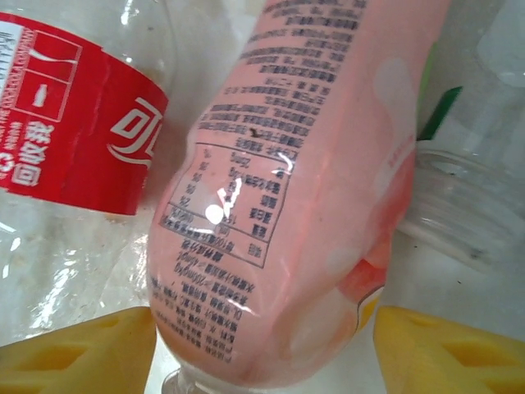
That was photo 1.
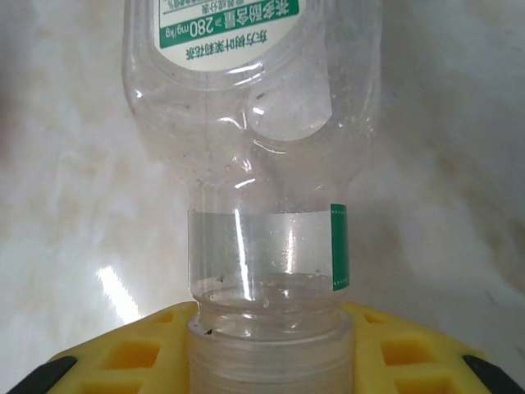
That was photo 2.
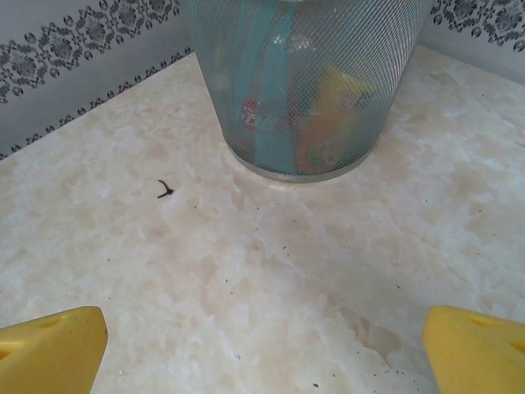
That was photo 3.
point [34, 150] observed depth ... 469mm
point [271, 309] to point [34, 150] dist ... 418mm
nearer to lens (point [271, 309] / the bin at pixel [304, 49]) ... The bin at pixel [304, 49]
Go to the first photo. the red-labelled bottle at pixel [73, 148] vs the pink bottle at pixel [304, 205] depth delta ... 21mm
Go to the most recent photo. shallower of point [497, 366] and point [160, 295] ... Point [497, 366]
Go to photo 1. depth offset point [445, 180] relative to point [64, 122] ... 40mm
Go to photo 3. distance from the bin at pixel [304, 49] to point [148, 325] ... 284mm
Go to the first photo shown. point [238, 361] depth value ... 70mm
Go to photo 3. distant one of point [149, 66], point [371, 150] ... Point [149, 66]
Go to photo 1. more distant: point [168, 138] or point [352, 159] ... Point [168, 138]
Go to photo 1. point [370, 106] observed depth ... 74mm
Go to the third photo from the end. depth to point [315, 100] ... 72mm
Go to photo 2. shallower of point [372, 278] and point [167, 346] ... Point [167, 346]
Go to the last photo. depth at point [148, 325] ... 313mm
